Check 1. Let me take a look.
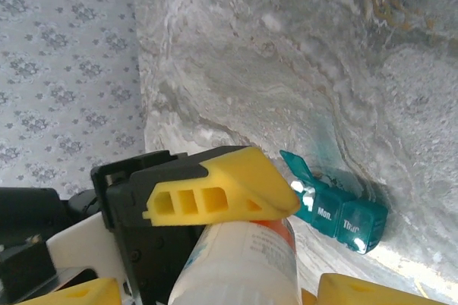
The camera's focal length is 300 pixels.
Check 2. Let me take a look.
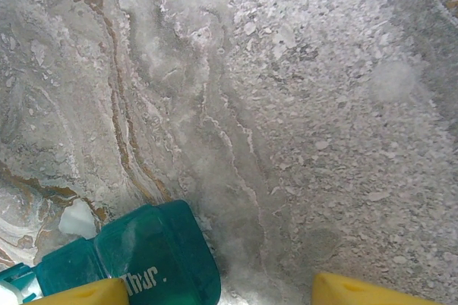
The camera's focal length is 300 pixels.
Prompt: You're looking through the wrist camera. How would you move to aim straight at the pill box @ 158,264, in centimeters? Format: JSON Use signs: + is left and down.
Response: {"left_cm": 1.8, "down_cm": -1.1}

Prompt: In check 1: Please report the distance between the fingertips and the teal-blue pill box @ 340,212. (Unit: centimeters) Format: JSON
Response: {"answer_cm": 18.8}

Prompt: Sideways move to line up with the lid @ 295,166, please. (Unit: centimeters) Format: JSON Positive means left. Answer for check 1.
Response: {"left_cm": -7.0}

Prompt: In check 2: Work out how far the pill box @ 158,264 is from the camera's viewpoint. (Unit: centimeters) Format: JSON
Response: {"answer_cm": 8.8}

